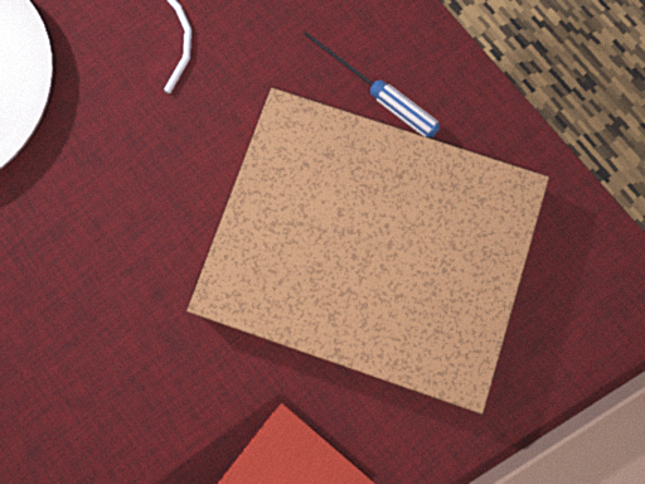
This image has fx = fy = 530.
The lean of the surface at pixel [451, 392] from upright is 90°.
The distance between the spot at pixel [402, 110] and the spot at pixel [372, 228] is 11.0 centimetres.
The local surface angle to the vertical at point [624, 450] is 90°.
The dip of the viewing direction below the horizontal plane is 81°.
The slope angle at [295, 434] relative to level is 35°.
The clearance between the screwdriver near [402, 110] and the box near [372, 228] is 0.8 centimetres.
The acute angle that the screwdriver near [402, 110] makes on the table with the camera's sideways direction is 39°.
